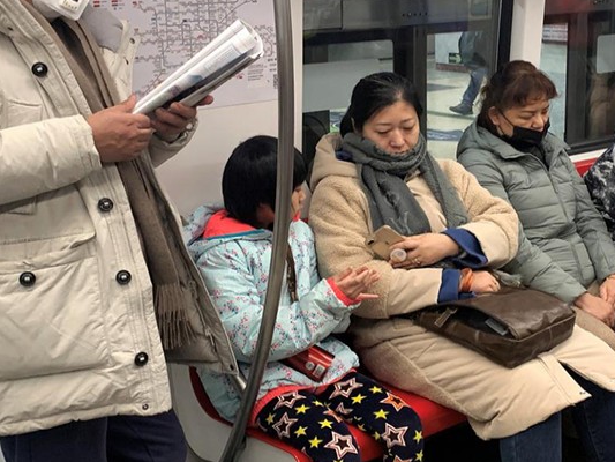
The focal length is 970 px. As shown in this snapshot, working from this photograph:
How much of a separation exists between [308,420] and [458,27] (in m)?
2.03

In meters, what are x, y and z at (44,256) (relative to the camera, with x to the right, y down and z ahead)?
(-0.49, 0.05, 1.87)

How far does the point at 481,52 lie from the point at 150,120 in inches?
96.3

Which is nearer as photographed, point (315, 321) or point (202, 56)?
point (202, 56)

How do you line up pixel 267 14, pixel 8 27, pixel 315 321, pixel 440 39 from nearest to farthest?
1. pixel 8 27
2. pixel 315 321
3. pixel 267 14
4. pixel 440 39

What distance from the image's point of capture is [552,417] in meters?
2.56

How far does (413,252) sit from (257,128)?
0.63 m

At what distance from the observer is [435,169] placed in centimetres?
306

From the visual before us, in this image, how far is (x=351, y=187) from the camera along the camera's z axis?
2.87 meters

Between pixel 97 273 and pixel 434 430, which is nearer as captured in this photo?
pixel 97 273

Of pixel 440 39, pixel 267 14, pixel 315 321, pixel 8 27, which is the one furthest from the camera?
pixel 440 39

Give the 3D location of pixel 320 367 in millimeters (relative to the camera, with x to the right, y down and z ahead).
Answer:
(35, 371, 2650)

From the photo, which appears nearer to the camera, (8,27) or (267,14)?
(8,27)

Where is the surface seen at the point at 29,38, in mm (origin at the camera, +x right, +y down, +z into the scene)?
(-522, -362, 1869)

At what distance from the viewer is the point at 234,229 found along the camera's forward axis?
2.65 metres

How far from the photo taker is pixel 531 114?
129 inches

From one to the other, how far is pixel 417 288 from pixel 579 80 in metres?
2.37

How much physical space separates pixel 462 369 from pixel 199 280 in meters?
0.87

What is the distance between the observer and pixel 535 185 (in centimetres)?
331

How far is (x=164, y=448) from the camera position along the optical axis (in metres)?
2.21

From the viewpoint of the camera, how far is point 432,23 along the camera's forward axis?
3.81 m

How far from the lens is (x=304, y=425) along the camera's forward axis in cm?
250

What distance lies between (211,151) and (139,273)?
107cm
